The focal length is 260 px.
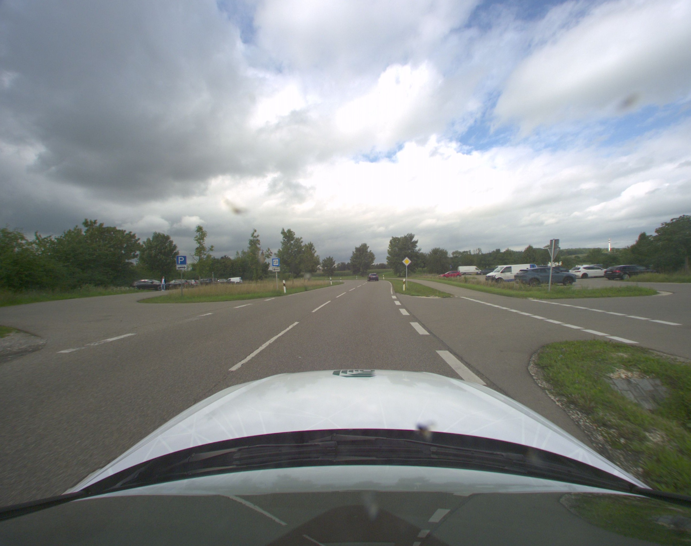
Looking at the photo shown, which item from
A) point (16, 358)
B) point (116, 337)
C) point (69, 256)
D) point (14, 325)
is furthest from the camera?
point (69, 256)

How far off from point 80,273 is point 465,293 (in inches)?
1660

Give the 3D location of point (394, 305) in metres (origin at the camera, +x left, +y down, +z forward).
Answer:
(-2.04, 1.53, 11.89)

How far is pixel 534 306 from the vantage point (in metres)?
10.4

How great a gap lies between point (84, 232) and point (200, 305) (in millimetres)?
38864

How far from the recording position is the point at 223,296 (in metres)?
17.1

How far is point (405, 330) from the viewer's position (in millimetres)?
6794

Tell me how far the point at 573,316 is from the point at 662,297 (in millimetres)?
7658

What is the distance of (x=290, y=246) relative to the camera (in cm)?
3349

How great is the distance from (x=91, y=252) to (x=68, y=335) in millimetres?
36274

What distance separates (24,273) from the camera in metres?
20.8

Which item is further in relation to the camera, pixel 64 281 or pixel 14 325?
pixel 64 281

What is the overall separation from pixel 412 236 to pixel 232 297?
56.1m

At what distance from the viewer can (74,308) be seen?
13.9m

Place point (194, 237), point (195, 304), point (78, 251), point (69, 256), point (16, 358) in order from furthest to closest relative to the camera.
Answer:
point (78, 251) → point (69, 256) → point (194, 237) → point (195, 304) → point (16, 358)

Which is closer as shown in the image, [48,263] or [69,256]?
[48,263]

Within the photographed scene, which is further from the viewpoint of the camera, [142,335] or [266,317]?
[266,317]

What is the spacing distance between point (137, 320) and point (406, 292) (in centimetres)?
1544

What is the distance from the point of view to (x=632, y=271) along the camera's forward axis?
23.9 m

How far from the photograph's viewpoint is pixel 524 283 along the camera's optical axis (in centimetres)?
2001

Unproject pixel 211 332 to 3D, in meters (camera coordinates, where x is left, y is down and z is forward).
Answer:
(3.50, 1.53, 6.53)

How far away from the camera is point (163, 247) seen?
5103cm

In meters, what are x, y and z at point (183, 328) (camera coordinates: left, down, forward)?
(4.54, 1.52, 7.03)
